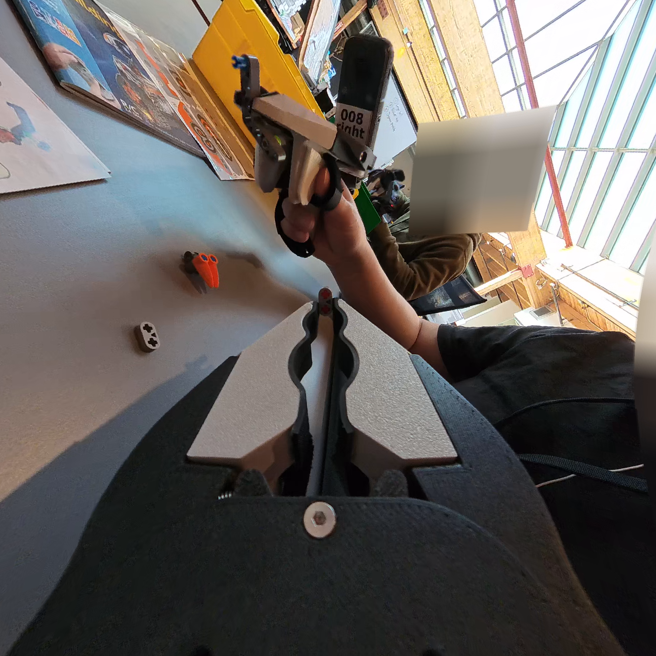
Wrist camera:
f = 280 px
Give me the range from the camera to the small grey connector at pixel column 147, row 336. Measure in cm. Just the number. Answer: 14.1
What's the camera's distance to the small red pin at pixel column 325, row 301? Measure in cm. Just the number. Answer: 14.3
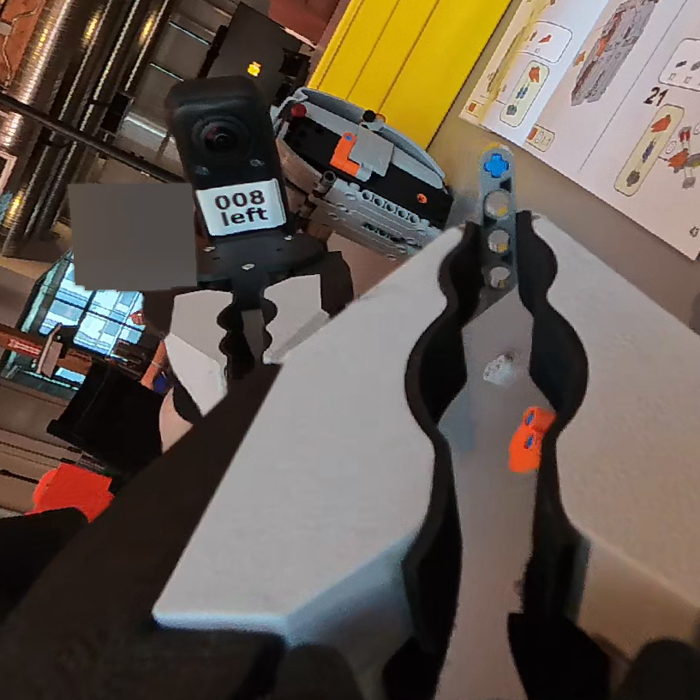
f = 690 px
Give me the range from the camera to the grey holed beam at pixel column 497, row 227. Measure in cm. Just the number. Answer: 13.8
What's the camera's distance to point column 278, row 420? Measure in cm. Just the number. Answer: 9.1
